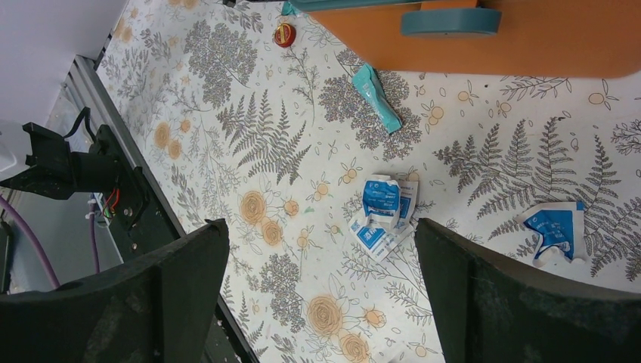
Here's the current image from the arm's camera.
The horizontal offset in the image from the tool tip to the small blue-and-white packet at x=552, y=218 is 17cm right.
The small blue-and-white packet at x=552, y=218 lies ahead of the gripper tips, along the gripper axis, by 5cm.
